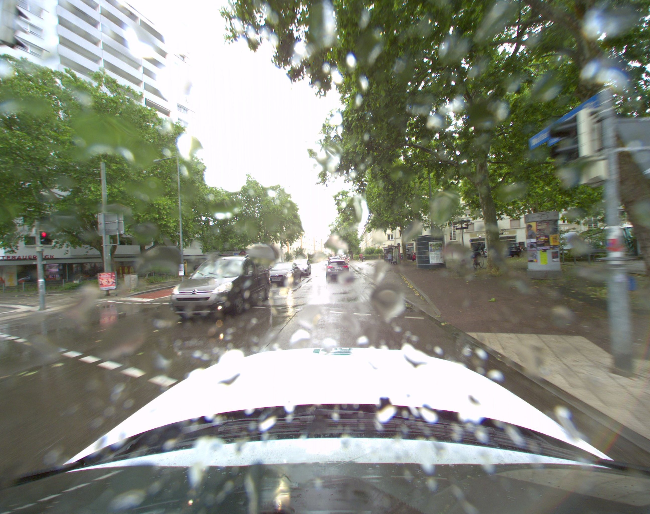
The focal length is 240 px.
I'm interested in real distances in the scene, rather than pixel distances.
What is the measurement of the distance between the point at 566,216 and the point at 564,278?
454 inches

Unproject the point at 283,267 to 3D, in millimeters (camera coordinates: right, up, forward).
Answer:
(-2739, -697, 14398)

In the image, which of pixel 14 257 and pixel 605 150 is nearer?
pixel 605 150

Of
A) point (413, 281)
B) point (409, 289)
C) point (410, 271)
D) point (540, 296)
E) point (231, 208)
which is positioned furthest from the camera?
point (231, 208)

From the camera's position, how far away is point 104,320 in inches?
489

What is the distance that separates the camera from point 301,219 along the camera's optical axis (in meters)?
44.7

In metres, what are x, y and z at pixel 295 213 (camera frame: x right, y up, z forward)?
(-5.97, 7.26, 42.98)

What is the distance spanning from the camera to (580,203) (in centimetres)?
1607

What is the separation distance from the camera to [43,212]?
23.1 meters

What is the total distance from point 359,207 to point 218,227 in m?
30.0

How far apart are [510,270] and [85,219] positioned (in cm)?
4002

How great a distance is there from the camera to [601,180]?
116 inches

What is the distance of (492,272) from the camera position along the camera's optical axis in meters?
13.4

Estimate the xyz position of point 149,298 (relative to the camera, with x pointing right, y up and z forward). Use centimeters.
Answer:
(-885, -208, 1192)

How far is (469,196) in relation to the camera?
65.0ft

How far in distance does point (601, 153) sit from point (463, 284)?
7.83 meters

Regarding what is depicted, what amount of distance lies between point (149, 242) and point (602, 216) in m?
47.1

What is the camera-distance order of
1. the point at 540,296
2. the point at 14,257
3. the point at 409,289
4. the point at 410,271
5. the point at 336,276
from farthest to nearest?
the point at 14,257
the point at 410,271
the point at 336,276
the point at 409,289
the point at 540,296

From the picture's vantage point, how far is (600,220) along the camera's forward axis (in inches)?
117

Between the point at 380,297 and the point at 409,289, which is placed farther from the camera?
the point at 409,289

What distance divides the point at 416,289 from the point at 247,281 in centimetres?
679

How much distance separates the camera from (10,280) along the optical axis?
29096mm
